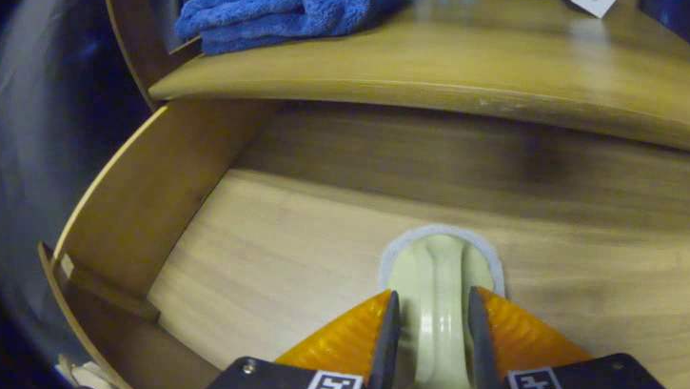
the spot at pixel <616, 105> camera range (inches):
3
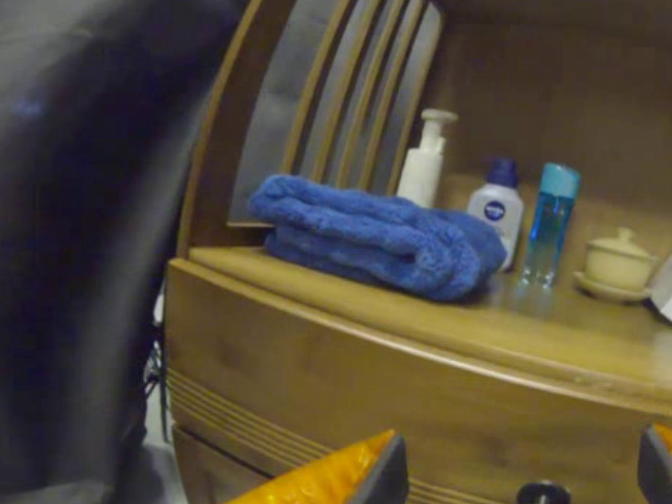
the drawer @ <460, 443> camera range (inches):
8
